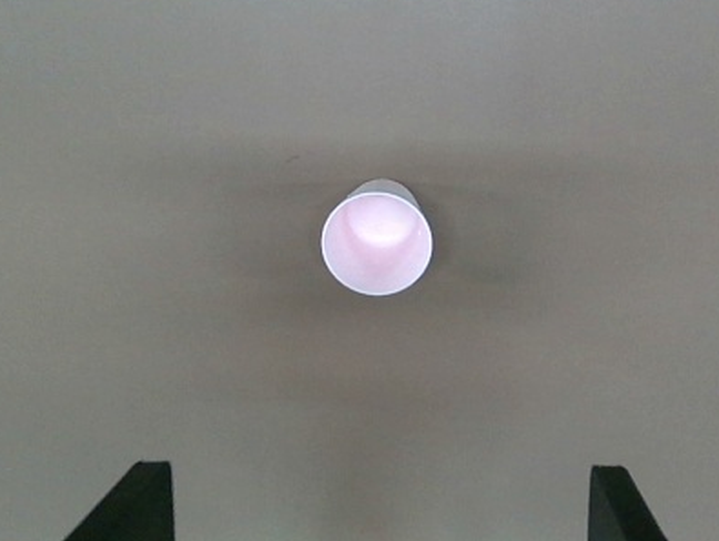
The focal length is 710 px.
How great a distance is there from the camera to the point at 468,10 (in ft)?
1.659

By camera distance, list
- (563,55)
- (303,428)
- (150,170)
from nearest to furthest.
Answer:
(563,55), (150,170), (303,428)

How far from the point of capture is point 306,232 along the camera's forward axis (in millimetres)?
575

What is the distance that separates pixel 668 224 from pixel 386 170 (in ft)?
0.767

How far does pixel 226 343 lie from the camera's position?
614 mm

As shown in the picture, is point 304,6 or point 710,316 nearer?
point 304,6

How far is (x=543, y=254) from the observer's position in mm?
568

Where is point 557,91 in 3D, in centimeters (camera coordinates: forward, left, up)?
(52.2, -15.2, 13.7)

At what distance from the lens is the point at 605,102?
52.2 centimetres

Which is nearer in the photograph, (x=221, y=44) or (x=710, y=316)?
(x=221, y=44)

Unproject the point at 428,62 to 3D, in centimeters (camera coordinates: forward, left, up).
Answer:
(52.1, -5.2, 15.7)

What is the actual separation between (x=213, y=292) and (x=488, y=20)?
1.014ft

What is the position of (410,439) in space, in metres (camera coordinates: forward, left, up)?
(0.635, -0.046, -0.149)

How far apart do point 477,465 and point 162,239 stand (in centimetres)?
33.6

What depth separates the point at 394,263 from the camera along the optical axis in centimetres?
53.6

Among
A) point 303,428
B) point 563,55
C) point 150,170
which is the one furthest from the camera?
point 303,428

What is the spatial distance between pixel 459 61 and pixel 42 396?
17.80 inches

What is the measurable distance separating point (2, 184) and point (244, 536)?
373mm

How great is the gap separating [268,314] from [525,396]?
0.760 feet

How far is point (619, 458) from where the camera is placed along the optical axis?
62.9 cm

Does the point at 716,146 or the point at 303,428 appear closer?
the point at 716,146

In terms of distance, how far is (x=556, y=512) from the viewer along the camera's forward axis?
653mm

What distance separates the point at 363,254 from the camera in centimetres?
53.7
